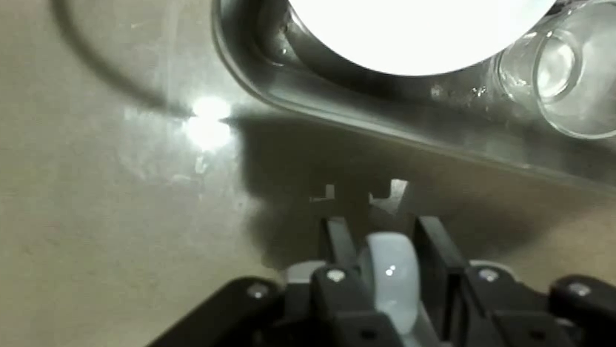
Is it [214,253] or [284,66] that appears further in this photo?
[284,66]

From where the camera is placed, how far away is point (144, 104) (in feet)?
0.64

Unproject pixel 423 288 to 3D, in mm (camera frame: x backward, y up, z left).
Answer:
(-168, -36, -36)

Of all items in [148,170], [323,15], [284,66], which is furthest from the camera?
[284,66]

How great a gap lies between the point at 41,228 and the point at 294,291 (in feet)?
0.42

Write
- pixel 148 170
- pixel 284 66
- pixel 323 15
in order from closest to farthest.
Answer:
1. pixel 148 170
2. pixel 323 15
3. pixel 284 66

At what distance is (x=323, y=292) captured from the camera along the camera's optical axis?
4.71 inches

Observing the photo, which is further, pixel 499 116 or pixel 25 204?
pixel 499 116

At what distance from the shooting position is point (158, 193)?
20.5 cm

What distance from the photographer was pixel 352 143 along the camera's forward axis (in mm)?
202

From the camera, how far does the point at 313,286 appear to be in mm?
124

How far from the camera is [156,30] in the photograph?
19.0 centimetres

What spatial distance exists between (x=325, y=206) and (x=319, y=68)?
0.17m

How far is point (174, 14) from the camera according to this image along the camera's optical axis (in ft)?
0.62

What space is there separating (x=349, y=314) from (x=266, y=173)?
106mm

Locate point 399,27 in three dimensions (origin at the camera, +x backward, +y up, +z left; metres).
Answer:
(-0.299, 0.078, -0.049)

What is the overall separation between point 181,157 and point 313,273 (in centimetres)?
9.3

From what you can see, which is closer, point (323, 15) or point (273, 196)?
point (273, 196)

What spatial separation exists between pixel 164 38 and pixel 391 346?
140 millimetres

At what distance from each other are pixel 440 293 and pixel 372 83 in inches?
8.79

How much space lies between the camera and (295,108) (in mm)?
200

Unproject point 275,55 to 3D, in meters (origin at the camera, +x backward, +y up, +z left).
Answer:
(-0.359, 0.076, 0.021)

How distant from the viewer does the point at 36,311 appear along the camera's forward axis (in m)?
0.22
